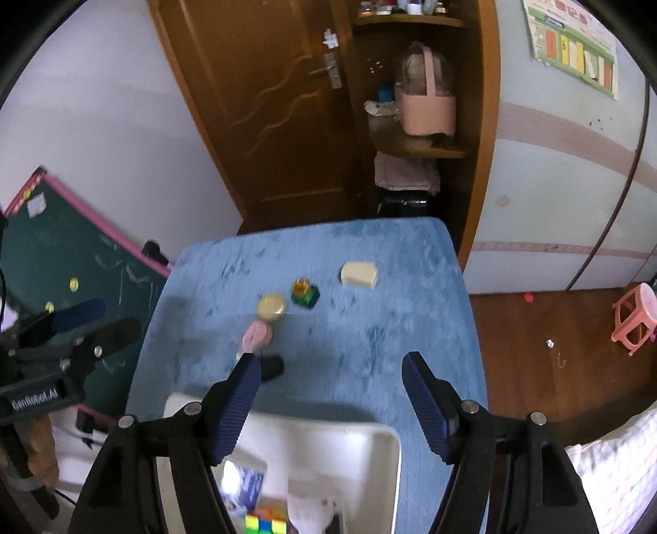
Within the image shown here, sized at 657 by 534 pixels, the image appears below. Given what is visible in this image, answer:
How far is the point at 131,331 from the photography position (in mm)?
118

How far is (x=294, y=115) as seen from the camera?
3.346ft

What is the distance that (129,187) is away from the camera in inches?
27.81

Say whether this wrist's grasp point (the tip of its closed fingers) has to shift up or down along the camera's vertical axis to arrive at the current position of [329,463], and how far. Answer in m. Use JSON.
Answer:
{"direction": "down", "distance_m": 0.189}

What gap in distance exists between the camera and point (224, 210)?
4.564 feet

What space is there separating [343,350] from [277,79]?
1.205 meters

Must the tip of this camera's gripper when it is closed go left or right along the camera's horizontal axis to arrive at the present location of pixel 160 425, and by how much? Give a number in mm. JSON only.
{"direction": "left", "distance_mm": 61}

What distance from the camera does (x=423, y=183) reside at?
2.861ft

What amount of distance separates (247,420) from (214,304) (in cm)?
24.1

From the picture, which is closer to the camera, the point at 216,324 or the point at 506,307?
the point at 216,324

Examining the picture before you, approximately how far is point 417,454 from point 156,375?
0.478 meters

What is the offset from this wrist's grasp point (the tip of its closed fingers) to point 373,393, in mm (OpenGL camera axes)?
(55, -103, -190)

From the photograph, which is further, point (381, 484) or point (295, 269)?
point (295, 269)

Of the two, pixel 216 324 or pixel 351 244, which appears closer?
pixel 216 324

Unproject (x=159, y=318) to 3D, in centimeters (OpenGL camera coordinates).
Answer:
(-38.8, -6.5, -47.4)

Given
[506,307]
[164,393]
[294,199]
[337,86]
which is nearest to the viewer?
[164,393]

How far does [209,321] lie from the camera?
17.42 inches

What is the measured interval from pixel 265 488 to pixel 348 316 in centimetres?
29.2

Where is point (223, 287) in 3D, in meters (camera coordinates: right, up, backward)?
(-0.220, 0.005, -0.484)

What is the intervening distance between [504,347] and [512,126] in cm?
87.8

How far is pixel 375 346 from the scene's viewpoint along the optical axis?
35.8 cm

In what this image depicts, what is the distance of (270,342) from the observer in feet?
1.292

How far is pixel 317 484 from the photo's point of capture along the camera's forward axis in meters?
0.258

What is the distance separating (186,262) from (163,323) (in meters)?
0.175

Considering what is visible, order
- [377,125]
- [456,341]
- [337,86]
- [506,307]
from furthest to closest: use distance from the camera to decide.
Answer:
[506,307], [337,86], [377,125], [456,341]

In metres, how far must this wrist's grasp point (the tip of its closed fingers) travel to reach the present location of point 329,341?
0.251

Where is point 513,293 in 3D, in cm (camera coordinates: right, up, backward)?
(90.2, -1.5, -102.7)
